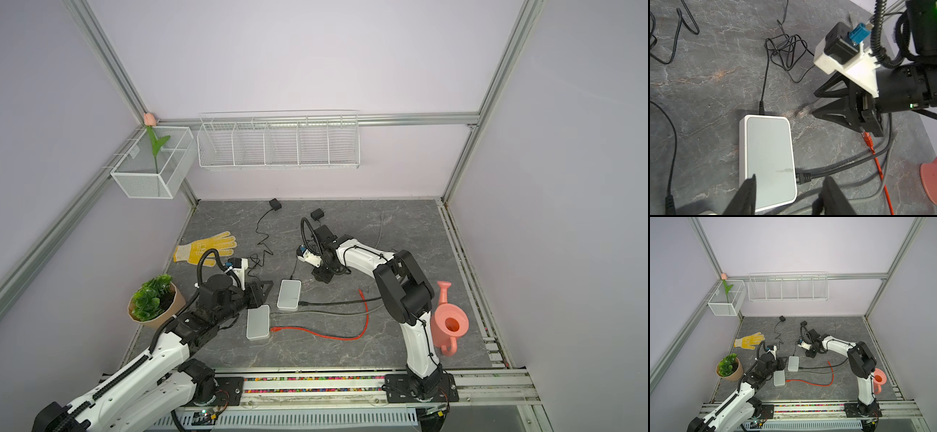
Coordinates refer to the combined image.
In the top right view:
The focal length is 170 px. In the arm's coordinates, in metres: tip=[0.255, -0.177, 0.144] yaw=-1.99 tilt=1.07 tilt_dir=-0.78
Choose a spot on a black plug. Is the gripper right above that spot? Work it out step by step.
Black plug: at (803, 178)
Spot straight below the gripper: (721, 190)
Offset right in the picture ~ 0.107 m
Offset up in the picture ~ 0.013 m
Picture right, in the arm's axes = (cos(yaw), sin(yaw)) = (cos(-1.99), sin(-1.99)) = (-0.407, -0.913)
Picture up, in the arm's axes = (-sin(yaw), cos(yaw)) = (0.913, -0.407)
Move = offset right * picture right + offset up * picture up = 0.107 * (-0.407, -0.913) + 0.013 * (0.913, -0.407) = (-0.032, -0.103) m
Goal = tip + move = (0.255, -0.177) + (-0.032, -0.103) = (0.223, -0.280) m
Length of the move = sqrt((-0.032)**2 + (-0.103)**2) = 0.108 m
Lined up (within 0.02 m)? 0.108 >= 0.02, so no
